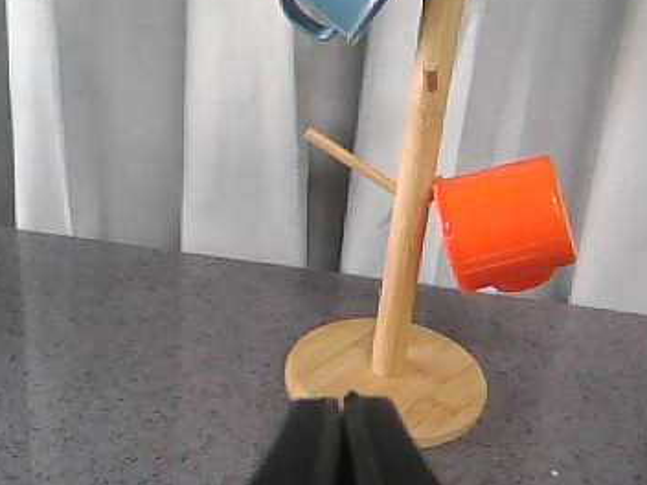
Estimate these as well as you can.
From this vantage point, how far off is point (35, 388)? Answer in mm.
556 mm.
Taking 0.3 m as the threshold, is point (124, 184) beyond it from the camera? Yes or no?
Yes.
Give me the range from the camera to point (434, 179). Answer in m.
0.528 m.
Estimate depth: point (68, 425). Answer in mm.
527 mm.
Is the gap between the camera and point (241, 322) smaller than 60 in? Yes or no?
Yes.
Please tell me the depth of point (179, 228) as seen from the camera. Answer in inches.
29.2 in.
